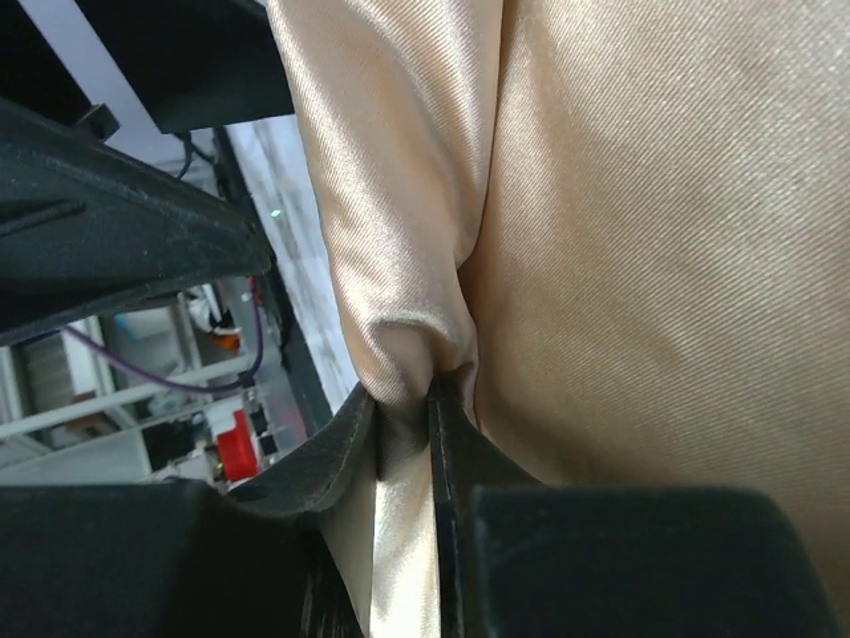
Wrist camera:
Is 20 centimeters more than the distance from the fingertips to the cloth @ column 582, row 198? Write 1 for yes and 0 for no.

1

